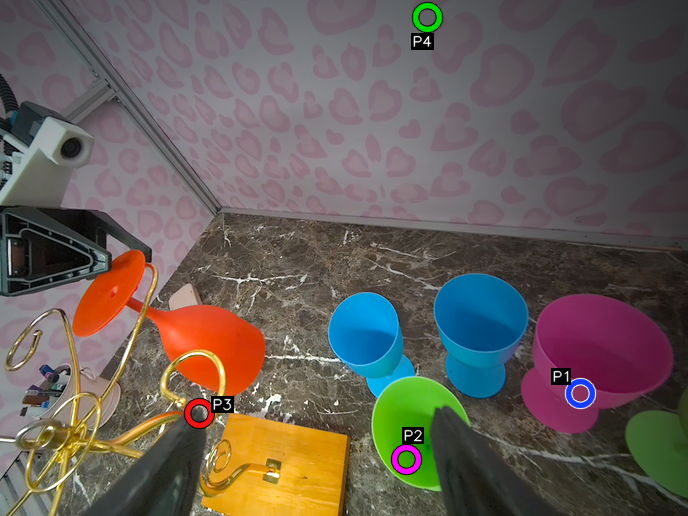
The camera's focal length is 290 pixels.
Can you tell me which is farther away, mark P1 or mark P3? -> Mark P1.
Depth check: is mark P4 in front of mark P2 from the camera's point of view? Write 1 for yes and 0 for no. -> 0
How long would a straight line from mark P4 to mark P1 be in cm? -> Around 41.4 centimetres.
